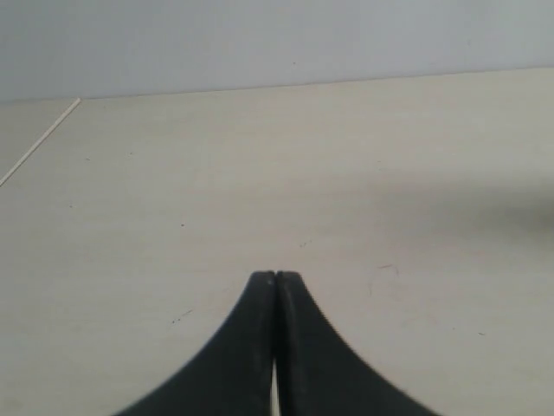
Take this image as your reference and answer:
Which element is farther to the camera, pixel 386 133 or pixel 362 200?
pixel 386 133

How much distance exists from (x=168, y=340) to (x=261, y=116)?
0.37 meters

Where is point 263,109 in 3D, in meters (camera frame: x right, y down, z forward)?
(-0.017, -0.117, 0.631)

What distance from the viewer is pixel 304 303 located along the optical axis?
0.10 metres

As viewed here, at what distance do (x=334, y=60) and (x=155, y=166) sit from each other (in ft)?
1.07

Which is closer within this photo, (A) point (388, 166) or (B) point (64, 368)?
(B) point (64, 368)

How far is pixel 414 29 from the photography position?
0.63m

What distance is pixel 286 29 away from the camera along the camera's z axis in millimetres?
642

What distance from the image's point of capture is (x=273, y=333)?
0.09 meters

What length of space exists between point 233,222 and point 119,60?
41.8 centimetres

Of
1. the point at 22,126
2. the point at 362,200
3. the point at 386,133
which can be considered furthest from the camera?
the point at 22,126

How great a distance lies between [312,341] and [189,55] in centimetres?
66.1

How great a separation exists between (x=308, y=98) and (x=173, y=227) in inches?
12.45

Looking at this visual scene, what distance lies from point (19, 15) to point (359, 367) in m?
0.77

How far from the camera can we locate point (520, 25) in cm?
61.4

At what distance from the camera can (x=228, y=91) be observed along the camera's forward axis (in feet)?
2.31

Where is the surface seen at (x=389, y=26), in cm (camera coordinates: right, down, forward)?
(16.7, -23.8, 62.9)

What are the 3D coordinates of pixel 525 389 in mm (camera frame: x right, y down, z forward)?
(154, 124, 265)

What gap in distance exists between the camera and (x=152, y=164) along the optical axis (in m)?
0.54

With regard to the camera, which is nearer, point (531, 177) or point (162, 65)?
point (531, 177)

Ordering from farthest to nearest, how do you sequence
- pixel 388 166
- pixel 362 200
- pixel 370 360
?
pixel 388 166, pixel 362 200, pixel 370 360

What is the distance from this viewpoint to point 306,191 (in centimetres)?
45.3

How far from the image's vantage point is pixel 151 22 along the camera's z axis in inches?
25.60
